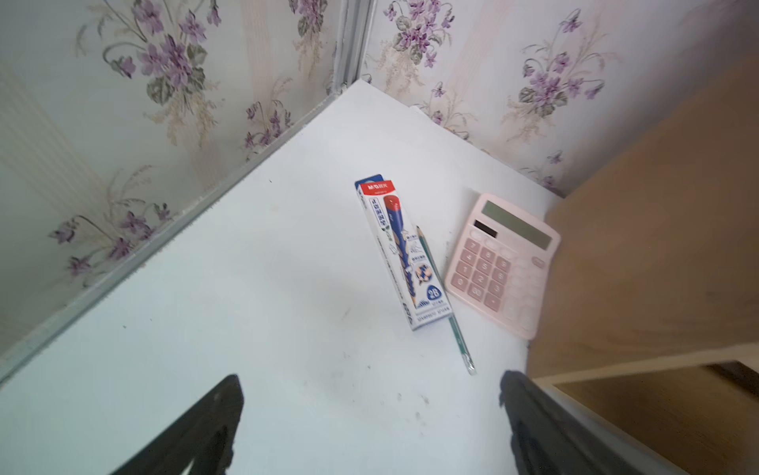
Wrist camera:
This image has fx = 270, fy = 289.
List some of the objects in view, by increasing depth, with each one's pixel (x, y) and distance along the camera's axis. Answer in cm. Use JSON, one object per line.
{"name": "pencil box", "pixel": [423, 301], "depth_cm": 29.0}
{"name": "pink calculator", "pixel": [499, 265], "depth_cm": 33.1}

